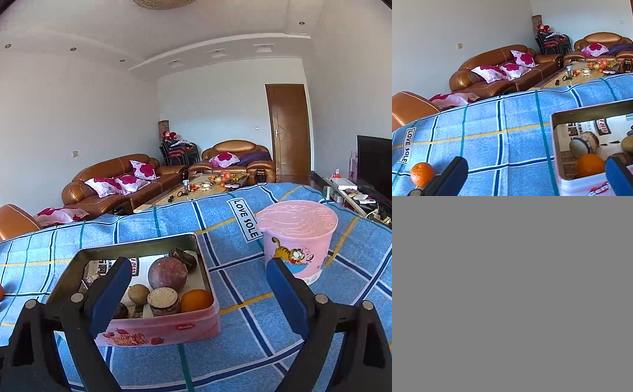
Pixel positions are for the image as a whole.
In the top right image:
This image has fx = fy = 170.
From where this photo was taken, how far away is the tin at (598, 192)? Reply in plain English. -> 135 mm from the camera.
Checking: how far is the blue checked towelling cloth at (500, 142) from my camera right now? Reply in plain English. -> Estimated at 299 mm.
What's the depth to the spot at (608, 15)? Reply in plain English. -> The camera is 3182 mm from the spot at (608, 15).
Tell me how far into the scene the spot at (508, 48) sits, measured from the camera. Reply in plain English. -> Around 3226 mm.
how far away is the spot at (544, 31) from the camera in this shot
Reply in plain English. -> I'd say 3923 mm.
what depth is the spot at (519, 174) at
Reply in plain English. -> The depth is 223 mm.
depth of the spot at (477, 11)
Reply in plain English. -> Close to 2882 mm.
Is it the spot at (468, 140) or the spot at (597, 172) that's farther from the camera? Reply in plain English. -> The spot at (468, 140) is more distant.
